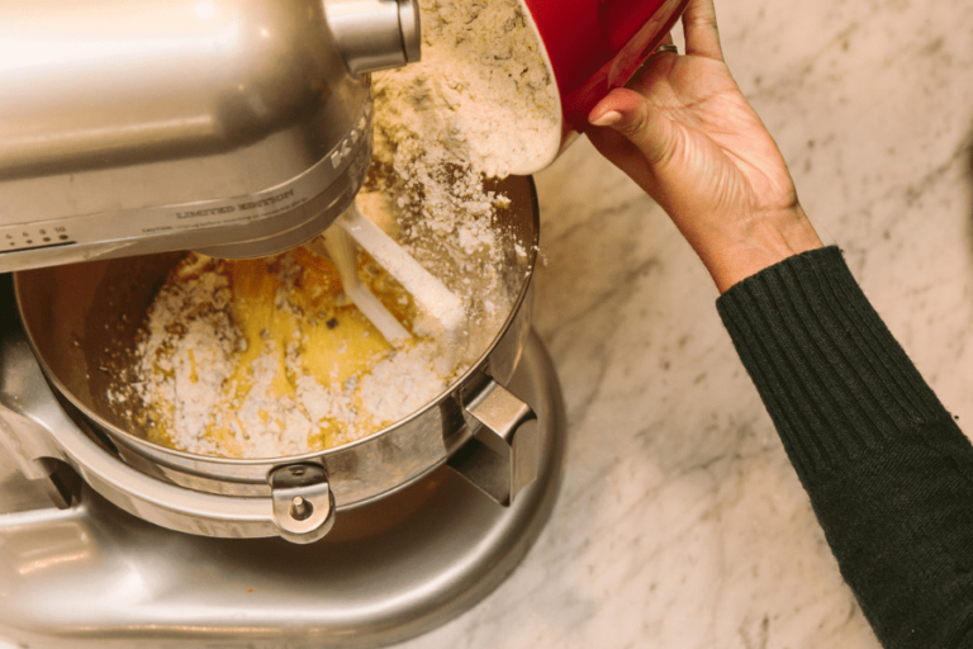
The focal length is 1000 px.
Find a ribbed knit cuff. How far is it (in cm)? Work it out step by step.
Pixel: (824, 363)
Opposite edges: (760, 271), (884, 446)
Size in pixels = sqrt((884 - 760)^2 + (446 - 271)^2) = 214 px
True size: about 10.4 cm
Distance = focal length * true size / size in pixels = 1000 * 10.4 / 214 = 48.6 cm
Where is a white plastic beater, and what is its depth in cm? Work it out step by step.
Pixel: (394, 268)
Opposite edges: (328, 228), (460, 339)
Size in pixels = sqrt((460 - 328)^2 + (339 - 228)^2) = 172 px
True size: about 8.9 cm
Distance = focal length * true size / size in pixels = 1000 * 8.9 / 172 = 51.7 cm
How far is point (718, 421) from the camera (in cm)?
62.3
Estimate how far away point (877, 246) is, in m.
0.674
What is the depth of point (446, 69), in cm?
48.3
